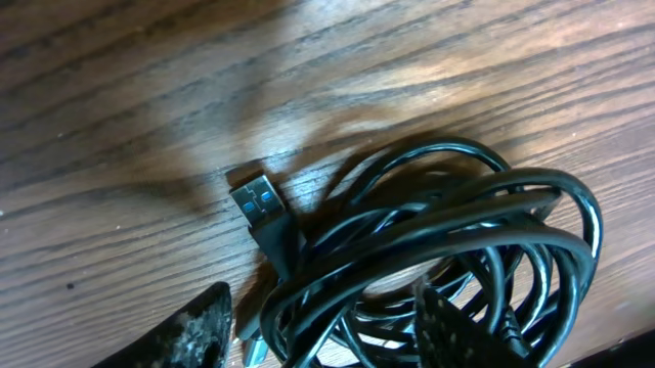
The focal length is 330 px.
Does the camera see the point at column 285, row 67 from a shorter distance than the point at column 340, row 208?
yes
Which is closer: the point at column 616, row 124, the point at column 186, row 122? Answer in a sentence.
I'd say the point at column 186, row 122.
What is the true 3D distance from the point at column 48, row 275 to the point at column 547, row 332? Tell me briefly.
Just about 0.151 meters.
I'd like to know how much farther the point at column 547, row 332 is than the point at column 17, row 110 from where the camera is. Tell me briefly.
Something like 0.023 meters.
